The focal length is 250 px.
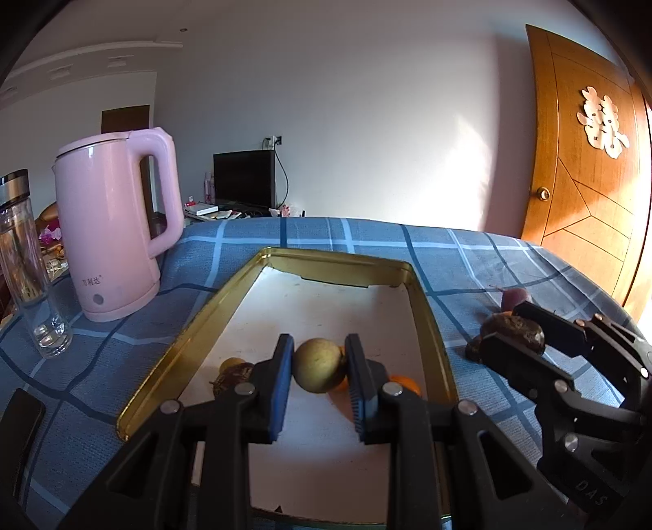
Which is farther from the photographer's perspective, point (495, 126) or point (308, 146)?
point (308, 146)

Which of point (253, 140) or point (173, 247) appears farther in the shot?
point (253, 140)

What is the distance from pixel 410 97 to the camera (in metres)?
1.029

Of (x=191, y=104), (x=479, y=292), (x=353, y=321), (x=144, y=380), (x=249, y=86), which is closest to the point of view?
(x=144, y=380)

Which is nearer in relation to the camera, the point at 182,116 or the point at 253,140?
the point at 253,140

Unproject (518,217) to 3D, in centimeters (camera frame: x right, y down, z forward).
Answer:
(101.9, -31.6, 94.4)

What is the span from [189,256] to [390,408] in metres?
0.361

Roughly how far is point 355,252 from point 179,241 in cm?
28.7

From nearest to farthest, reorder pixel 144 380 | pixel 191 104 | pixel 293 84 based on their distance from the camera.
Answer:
1. pixel 144 380
2. pixel 293 84
3. pixel 191 104

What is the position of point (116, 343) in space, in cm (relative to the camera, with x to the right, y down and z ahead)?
(-22.0, 7.0, 19.7)

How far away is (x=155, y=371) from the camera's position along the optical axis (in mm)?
130

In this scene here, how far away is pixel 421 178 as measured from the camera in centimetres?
120.2

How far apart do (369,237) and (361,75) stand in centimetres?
137.5

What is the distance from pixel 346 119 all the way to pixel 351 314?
145.2 cm

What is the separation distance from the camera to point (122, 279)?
0.774ft

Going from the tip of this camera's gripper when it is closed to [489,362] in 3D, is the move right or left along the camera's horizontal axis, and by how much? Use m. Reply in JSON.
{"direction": "right", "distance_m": 0.083}

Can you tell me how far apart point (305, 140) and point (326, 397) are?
1705 mm

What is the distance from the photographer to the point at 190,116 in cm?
220.9

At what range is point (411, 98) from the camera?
1.028m

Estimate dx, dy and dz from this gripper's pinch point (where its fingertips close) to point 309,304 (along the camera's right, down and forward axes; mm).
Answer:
(-10, -4, 160)

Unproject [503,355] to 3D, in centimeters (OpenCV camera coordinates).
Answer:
(8.5, 3.5, 8.8)

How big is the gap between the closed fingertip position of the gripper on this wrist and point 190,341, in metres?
0.113

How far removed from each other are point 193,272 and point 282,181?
1606mm

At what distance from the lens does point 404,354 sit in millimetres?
220

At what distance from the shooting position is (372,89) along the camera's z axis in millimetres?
1125

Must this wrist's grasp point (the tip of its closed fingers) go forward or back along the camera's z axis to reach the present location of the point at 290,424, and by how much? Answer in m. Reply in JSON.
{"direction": "forward", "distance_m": 0.022}

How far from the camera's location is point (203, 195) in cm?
246.0
